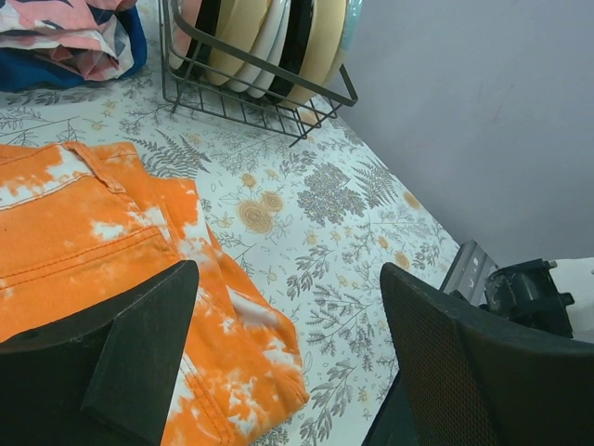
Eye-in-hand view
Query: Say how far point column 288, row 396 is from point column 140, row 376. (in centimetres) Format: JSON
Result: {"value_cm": 20.4}
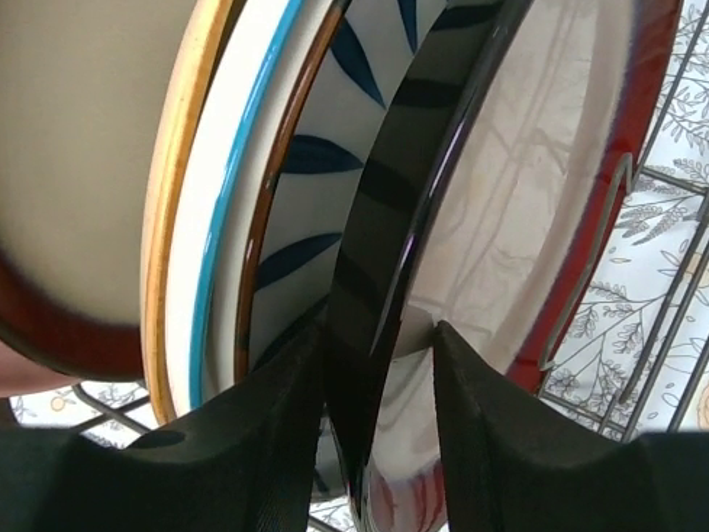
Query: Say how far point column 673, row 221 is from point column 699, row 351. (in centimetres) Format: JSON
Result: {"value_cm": 6.2}
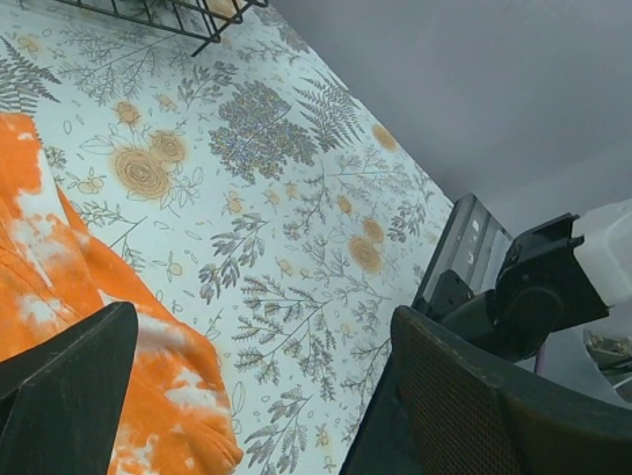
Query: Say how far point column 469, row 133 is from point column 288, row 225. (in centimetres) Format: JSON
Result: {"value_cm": 34.7}
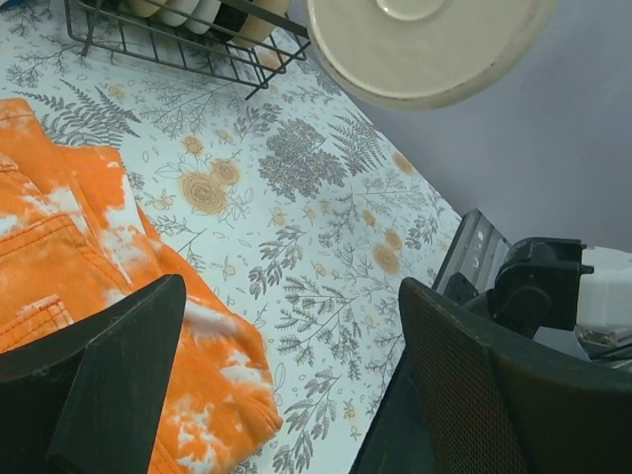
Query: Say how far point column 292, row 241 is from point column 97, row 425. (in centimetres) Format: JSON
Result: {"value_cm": 34.0}
